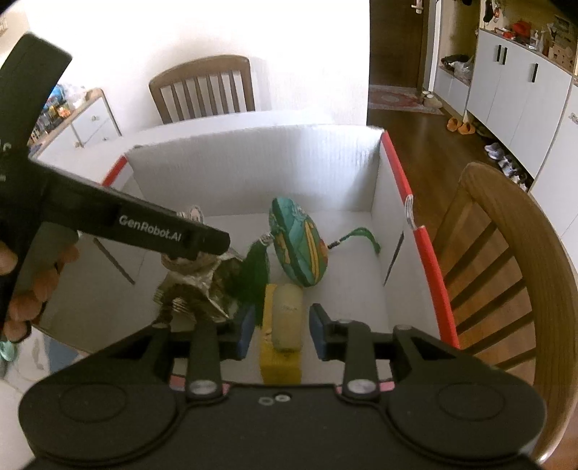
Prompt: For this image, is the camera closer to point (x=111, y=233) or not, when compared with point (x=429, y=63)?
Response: yes

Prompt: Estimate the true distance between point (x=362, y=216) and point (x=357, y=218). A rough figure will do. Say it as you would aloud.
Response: seven millimetres

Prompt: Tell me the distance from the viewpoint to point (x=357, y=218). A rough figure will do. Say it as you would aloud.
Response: two hundred ninety-seven millimetres

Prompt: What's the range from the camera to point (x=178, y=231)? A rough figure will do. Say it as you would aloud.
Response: one hundred thirty-seven millimetres

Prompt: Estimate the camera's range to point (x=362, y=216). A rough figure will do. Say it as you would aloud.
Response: two hundred ninety-eight millimetres

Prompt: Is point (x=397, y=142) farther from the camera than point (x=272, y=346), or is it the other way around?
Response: point (x=397, y=142)

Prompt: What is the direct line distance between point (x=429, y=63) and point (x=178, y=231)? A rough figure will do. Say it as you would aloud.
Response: two thousand nine hundred ninety-two millimetres

